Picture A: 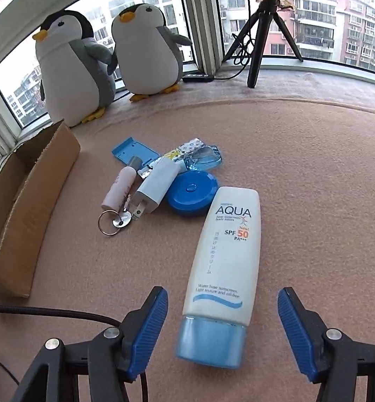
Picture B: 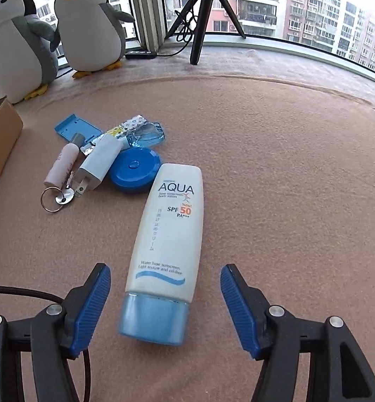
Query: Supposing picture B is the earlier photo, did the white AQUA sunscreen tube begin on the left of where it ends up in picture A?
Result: yes
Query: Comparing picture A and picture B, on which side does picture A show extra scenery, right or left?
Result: left
